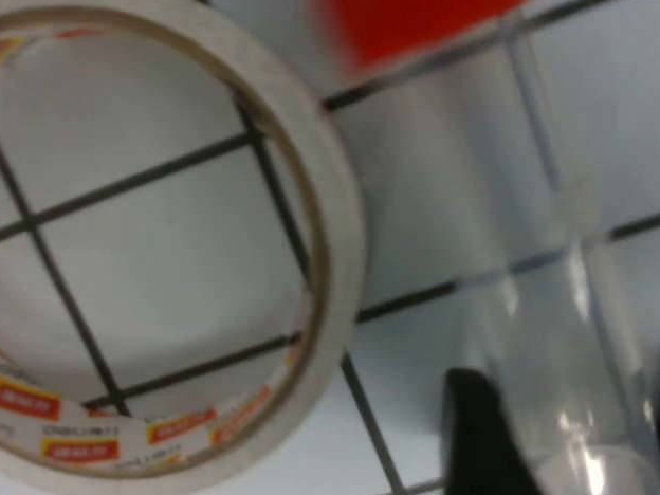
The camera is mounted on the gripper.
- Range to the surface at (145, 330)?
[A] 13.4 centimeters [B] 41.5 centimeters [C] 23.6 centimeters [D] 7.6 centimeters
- A
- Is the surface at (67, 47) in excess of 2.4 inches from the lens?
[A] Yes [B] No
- A
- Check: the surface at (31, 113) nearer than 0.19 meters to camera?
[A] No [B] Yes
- B
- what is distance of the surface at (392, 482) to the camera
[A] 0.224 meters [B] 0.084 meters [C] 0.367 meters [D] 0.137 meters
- D
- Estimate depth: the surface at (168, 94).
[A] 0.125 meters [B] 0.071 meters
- A
